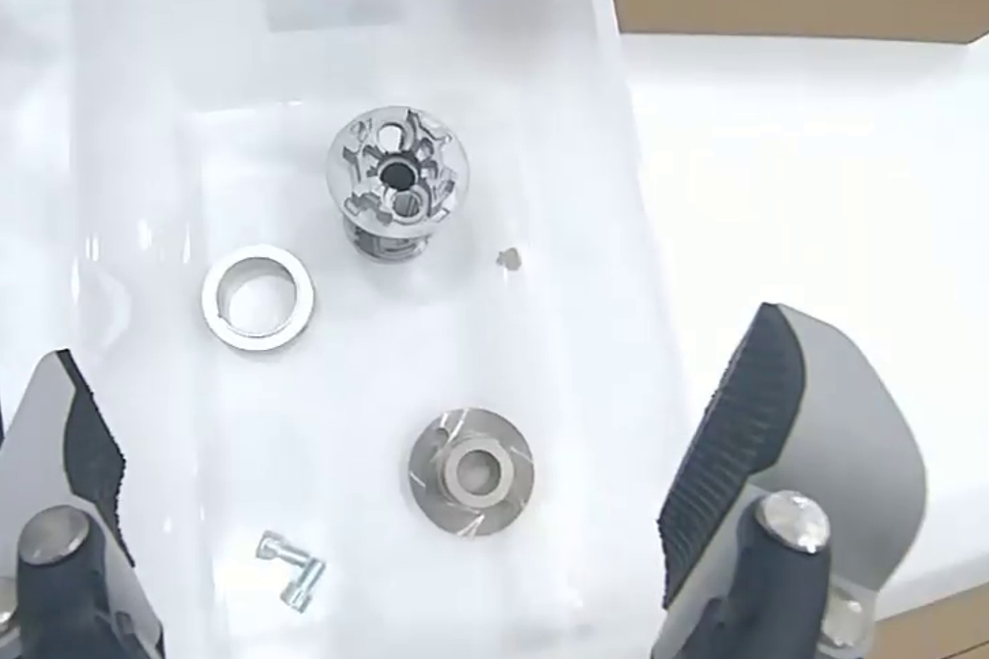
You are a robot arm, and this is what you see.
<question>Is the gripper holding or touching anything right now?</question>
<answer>No, its jaws are open and not holding anything.</answer>
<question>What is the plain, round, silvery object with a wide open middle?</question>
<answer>It is a metal ring.</answer>
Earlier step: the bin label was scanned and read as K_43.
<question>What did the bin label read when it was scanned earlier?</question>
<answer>K_43</answer>
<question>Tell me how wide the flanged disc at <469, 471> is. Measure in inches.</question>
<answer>2 in</answer>
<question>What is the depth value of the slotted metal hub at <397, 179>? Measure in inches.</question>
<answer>10 in</answer>
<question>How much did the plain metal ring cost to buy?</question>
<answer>I can't tell its price from the photo.</answer>
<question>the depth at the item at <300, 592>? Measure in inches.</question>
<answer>10 in</answer>
